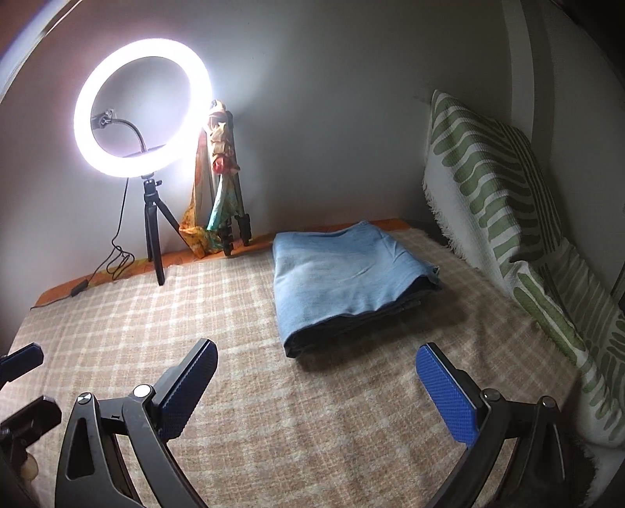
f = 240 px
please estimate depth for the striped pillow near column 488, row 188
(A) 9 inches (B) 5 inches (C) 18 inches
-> C
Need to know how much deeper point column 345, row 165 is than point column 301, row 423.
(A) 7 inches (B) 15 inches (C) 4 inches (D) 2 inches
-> B
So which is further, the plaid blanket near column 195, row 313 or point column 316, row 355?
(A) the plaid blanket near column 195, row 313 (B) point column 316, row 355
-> A
